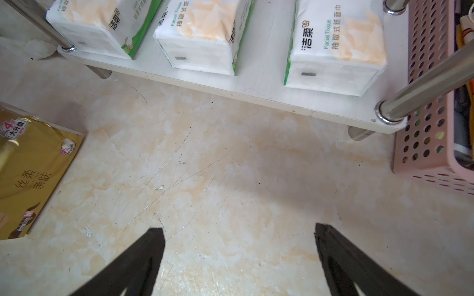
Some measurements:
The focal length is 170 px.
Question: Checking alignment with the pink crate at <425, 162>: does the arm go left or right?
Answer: right

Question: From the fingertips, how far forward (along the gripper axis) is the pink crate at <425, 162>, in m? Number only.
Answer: 0.098

